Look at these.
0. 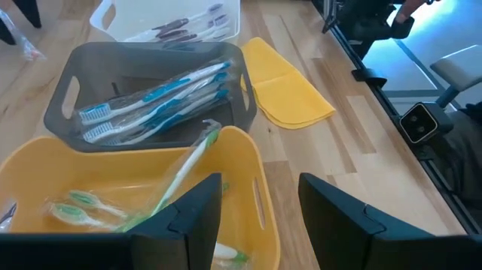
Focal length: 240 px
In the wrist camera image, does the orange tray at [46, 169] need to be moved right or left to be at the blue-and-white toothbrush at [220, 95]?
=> Right
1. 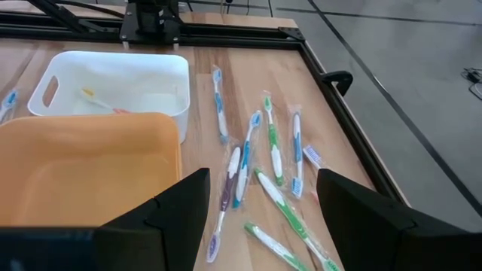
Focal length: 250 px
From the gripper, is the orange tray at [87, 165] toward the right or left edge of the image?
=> Left
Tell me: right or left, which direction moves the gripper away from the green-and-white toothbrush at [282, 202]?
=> Left
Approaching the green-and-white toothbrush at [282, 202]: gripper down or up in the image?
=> Down
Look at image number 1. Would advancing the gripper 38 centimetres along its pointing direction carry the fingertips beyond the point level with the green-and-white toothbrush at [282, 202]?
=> Yep
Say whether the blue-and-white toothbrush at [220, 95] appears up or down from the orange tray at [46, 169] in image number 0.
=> Up
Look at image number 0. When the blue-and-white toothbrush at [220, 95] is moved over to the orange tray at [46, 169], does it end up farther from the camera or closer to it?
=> Closer
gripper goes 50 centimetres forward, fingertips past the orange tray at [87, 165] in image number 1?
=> Yep
